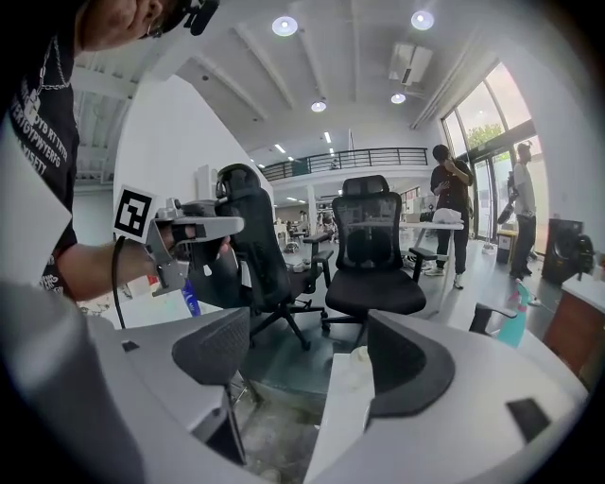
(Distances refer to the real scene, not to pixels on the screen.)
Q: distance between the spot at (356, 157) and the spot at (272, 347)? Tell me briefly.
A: Straight line: 6.67m.
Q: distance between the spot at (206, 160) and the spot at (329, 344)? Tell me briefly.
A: Straight line: 3.16m.
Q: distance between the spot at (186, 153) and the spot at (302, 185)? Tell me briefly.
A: Straight line: 4.73m.
